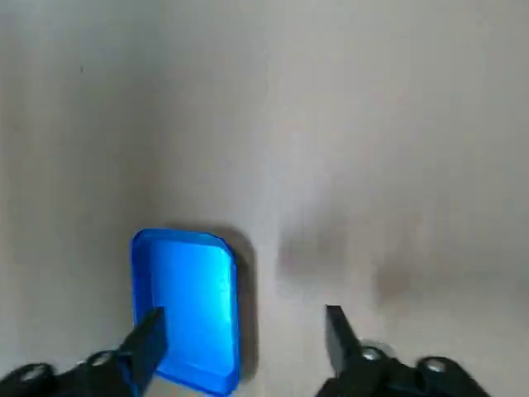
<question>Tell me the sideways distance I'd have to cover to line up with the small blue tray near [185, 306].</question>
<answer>4.7 centimetres left</answer>
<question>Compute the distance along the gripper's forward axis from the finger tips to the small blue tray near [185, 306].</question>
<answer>6.4 centimetres</answer>
